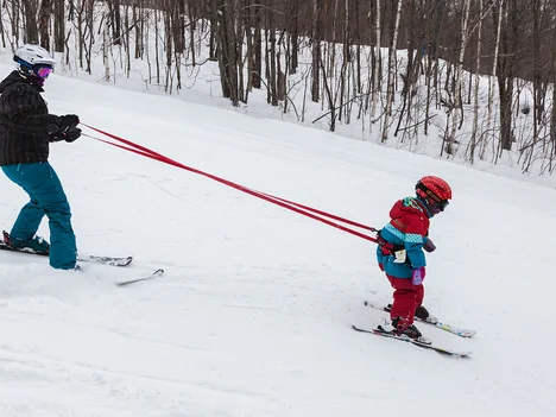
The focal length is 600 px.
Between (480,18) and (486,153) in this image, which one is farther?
(486,153)

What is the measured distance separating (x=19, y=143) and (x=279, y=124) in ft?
32.0

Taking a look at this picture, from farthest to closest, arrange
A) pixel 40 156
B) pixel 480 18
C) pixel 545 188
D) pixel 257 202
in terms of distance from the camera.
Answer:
pixel 480 18 > pixel 545 188 > pixel 257 202 > pixel 40 156

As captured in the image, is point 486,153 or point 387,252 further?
point 486,153

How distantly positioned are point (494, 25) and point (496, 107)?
9245 mm

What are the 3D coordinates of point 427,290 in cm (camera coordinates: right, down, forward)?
(145, 80, 590)

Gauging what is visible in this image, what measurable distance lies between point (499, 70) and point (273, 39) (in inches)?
314

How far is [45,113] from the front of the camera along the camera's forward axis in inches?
176

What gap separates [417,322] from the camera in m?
5.13

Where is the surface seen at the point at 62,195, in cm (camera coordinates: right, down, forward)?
(-169, -10, 463)

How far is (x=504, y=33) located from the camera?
20812 millimetres

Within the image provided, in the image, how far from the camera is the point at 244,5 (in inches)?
746

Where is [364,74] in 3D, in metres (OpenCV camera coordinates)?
(3.99, -6.24, 28.07)

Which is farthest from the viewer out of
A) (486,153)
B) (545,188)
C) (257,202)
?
(486,153)

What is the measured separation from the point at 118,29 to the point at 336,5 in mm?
9120

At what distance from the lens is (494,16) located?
1932cm

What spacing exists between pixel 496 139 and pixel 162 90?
42.6 feet

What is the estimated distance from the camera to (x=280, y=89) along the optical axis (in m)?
20.6

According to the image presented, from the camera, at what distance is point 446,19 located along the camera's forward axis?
2703 centimetres

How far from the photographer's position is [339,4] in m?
24.5

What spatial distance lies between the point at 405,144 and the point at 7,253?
50.8 ft

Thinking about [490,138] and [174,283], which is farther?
[490,138]

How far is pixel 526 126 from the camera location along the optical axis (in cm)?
2541
